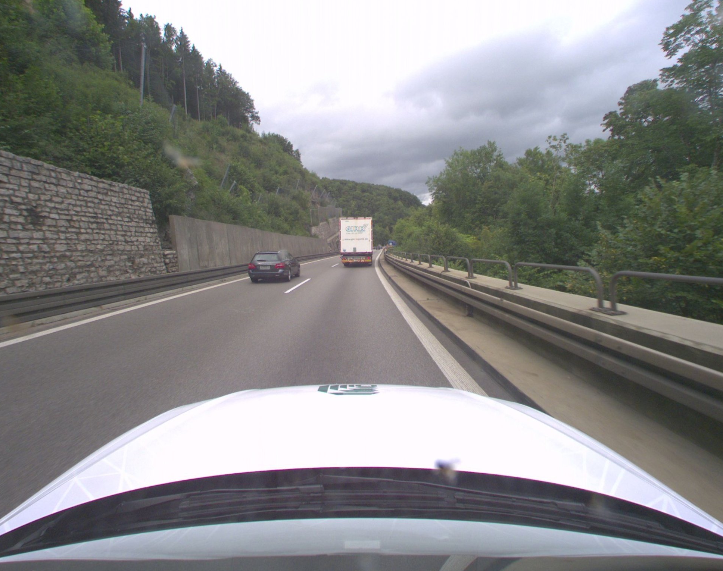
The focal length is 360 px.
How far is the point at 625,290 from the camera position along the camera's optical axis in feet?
31.6

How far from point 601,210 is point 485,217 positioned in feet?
119

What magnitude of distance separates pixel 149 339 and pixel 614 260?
12.0 meters

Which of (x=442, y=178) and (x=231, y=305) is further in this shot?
(x=442, y=178)

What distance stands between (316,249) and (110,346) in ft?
154

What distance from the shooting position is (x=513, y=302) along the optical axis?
17.4ft

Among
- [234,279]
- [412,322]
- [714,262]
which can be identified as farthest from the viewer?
[234,279]

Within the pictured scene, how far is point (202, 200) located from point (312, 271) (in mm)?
11874

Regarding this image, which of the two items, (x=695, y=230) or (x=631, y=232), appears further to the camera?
(x=631, y=232)

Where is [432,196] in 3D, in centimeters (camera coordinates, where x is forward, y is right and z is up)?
(7269, 1407, 1799)

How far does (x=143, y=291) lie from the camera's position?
468 inches

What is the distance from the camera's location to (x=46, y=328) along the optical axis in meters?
7.15

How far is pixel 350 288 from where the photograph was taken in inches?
544

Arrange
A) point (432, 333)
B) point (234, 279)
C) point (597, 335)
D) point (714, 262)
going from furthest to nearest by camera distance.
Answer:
point (234, 279), point (714, 262), point (432, 333), point (597, 335)

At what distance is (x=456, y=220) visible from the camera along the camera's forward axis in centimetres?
5959

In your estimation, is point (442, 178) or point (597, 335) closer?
point (597, 335)

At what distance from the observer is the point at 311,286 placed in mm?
15063

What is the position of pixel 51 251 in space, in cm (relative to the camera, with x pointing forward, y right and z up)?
(880, -795, 86)

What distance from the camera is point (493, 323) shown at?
6.16 meters

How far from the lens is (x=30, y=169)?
27.4 ft

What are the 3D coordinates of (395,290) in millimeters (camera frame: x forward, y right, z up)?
(13244, 1159, -126)

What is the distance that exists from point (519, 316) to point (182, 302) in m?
9.56

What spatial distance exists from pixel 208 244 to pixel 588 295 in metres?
16.7
